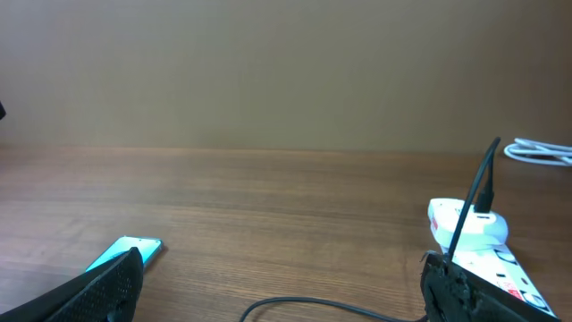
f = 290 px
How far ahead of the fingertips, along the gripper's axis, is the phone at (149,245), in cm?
22.0 centimetres
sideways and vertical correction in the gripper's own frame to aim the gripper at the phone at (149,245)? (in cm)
17.4 centimetres to the left and 18.4 centimetres down
